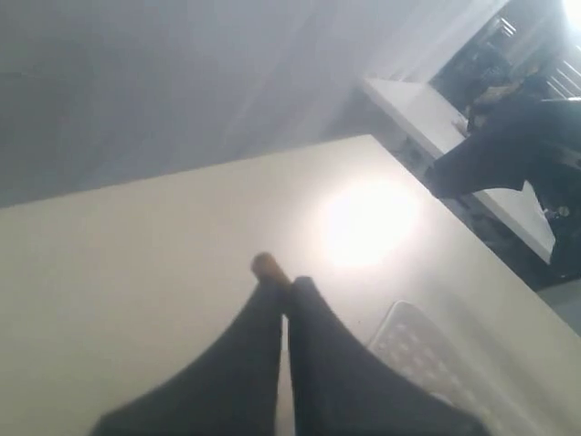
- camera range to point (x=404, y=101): 52.7 inches
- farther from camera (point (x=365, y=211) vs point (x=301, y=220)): point (x=365, y=211)
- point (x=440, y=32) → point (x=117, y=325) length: 60.4 inches
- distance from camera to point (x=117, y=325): 9.5 inches
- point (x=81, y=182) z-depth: 28.0 inches
